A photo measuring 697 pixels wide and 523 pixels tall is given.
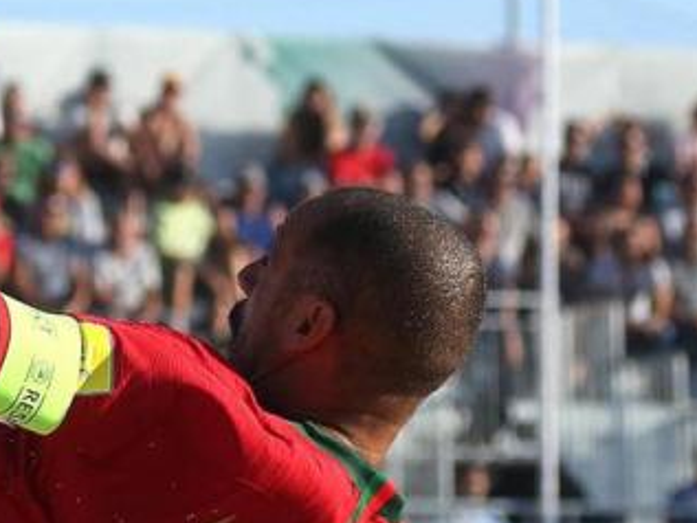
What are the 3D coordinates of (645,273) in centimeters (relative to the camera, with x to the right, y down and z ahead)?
(166, 7, 2080)

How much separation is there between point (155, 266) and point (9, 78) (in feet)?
8.67

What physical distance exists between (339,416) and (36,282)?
13.8 meters

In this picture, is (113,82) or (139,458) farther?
(113,82)

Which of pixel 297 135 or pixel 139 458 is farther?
pixel 297 135

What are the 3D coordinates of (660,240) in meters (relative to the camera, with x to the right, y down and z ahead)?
(1.78, -0.12, 21.12)

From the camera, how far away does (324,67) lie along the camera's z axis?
2283 cm

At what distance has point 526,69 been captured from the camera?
22876mm

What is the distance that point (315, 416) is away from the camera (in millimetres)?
5376

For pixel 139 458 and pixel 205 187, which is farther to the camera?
pixel 205 187

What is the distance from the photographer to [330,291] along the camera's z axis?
530 centimetres

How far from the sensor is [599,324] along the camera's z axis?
20.3m

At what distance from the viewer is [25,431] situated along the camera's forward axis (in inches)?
205

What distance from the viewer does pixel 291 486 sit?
519 centimetres

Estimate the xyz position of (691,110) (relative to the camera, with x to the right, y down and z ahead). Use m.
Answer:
(2.17, -0.96, 23.42)

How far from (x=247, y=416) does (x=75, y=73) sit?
1712 cm

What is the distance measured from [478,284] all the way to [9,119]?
15203mm

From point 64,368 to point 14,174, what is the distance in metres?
15.1

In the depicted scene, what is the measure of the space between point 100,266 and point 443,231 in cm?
1409

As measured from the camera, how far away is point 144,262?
766 inches

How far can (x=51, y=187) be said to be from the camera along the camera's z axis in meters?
19.9
